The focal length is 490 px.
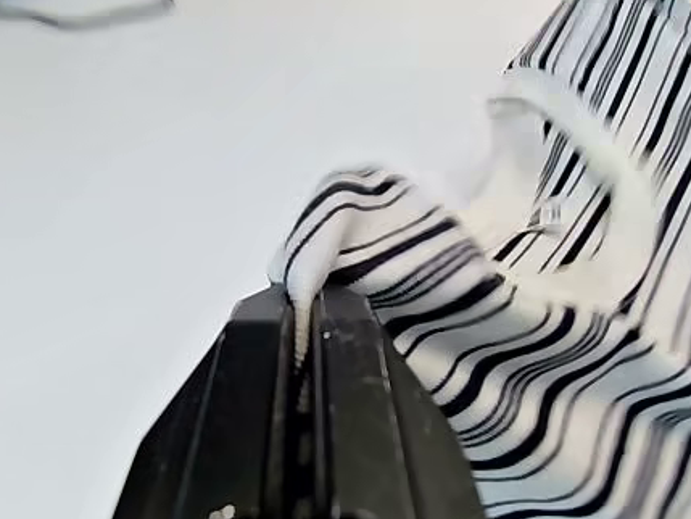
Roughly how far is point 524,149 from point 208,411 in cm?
20.7

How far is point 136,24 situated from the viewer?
0.442 metres

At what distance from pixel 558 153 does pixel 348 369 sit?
0.191 meters

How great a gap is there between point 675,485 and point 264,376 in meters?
0.132

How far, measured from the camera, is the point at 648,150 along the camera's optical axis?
0.709 feet

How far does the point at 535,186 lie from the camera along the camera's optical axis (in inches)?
8.49

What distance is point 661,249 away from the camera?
0.640 feet

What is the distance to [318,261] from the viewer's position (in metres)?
0.103

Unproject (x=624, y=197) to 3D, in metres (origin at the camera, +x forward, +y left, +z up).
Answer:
(0.208, -0.114, 0.025)

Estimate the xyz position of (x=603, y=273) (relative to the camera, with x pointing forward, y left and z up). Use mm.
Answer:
(184, -94, -5)

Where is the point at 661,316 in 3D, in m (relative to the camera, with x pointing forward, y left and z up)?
(0.174, -0.109, -0.020)

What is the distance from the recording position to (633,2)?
0.236 metres

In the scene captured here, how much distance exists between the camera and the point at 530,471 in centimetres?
12.2

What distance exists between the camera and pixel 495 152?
0.237 metres

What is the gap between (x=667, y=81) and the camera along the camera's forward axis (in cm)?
23.6
